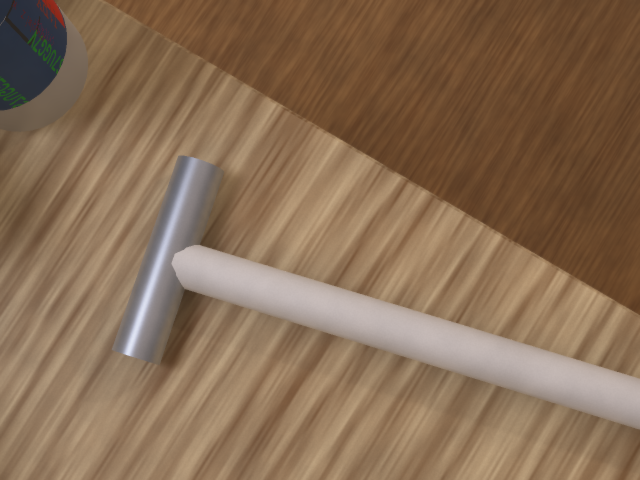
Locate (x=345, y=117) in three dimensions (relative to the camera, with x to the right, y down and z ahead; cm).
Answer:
(3.3, -15.9, 138.7)

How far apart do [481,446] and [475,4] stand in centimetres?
94.7

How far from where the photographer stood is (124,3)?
1437 millimetres

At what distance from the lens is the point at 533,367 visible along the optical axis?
0.54m

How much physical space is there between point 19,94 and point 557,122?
934mm

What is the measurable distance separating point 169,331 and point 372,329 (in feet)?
0.36

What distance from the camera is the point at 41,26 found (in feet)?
1.75

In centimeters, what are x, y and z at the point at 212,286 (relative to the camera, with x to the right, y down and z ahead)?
(-5.6, 2.4, 56.2)

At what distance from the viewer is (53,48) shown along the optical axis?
21.86 inches

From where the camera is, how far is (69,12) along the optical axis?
62.0 cm

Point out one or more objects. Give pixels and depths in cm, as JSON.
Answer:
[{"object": "hammer", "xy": [339, 312], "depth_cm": 55.2}]

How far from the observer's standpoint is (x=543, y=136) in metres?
1.36

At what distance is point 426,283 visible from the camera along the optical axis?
1.894ft

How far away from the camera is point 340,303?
21.78 inches

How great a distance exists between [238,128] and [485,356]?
187 millimetres

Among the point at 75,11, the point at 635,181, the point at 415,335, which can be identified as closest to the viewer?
the point at 415,335

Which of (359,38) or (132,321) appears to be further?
(359,38)

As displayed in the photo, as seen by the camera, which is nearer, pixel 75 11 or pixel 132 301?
pixel 132 301
